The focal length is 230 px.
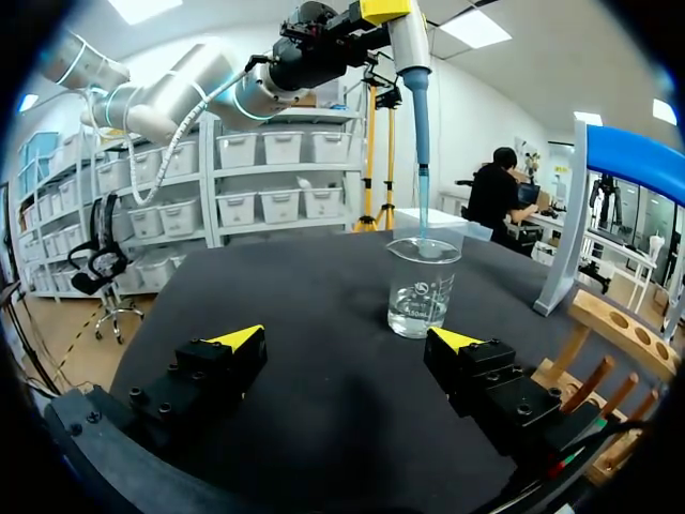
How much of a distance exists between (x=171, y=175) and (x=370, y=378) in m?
1.756

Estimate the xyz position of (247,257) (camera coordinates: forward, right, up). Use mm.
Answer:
(378, -178, -13)

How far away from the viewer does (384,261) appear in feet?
1.211

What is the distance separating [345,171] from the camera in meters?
2.019

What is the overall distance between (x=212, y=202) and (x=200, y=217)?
0.212 meters

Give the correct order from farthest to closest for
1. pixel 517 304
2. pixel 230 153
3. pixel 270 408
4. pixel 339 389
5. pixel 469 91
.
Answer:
pixel 469 91 > pixel 230 153 > pixel 517 304 > pixel 339 389 > pixel 270 408

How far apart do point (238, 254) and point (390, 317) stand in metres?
0.315

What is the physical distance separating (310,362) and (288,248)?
0.943 feet

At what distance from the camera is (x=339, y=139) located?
4.953 ft

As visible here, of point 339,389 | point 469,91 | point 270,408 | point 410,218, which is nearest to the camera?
point 270,408

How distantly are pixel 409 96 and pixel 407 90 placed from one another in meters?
0.084

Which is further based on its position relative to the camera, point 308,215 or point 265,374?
point 308,215

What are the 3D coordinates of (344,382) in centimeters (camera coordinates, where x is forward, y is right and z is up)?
(14.8, -0.2, -9.9)

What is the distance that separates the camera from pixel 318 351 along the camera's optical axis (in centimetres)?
18.0

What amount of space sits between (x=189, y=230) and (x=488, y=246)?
1687mm

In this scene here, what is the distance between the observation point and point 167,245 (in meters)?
1.576

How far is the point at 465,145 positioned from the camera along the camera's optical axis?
2.530 metres

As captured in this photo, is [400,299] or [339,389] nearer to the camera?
[339,389]

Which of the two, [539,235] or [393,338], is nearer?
[393,338]

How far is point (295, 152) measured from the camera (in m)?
1.466

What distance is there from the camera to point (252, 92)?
23.2 centimetres

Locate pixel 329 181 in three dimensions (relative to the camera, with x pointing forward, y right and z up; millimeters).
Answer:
(2013, -165, 633)

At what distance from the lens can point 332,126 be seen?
73.82 inches
